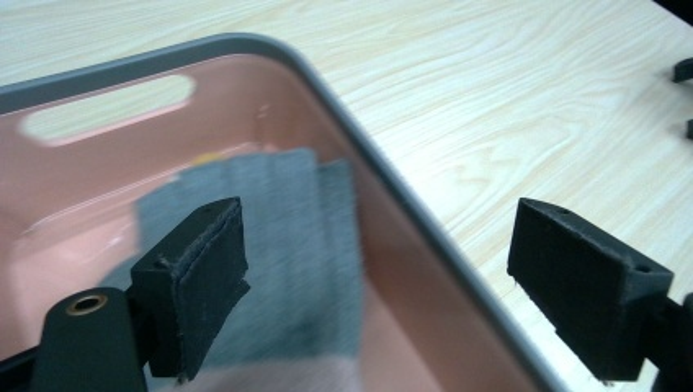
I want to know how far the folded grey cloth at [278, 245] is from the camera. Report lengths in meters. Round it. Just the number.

0.19

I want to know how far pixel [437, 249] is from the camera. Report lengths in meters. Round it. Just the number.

0.16

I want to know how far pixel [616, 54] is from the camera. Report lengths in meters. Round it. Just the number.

0.42

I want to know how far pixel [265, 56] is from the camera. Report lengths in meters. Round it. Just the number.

0.20

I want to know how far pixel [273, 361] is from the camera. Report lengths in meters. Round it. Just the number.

0.18

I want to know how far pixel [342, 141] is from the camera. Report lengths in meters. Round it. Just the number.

0.19

